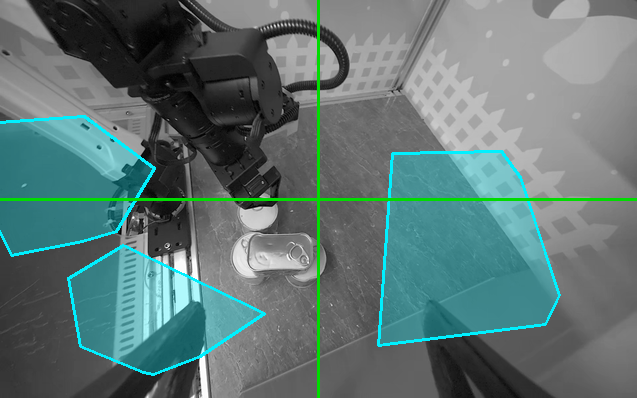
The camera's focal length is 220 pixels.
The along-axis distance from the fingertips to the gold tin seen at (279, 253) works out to 206 millimeters.
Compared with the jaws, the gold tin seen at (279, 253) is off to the left.
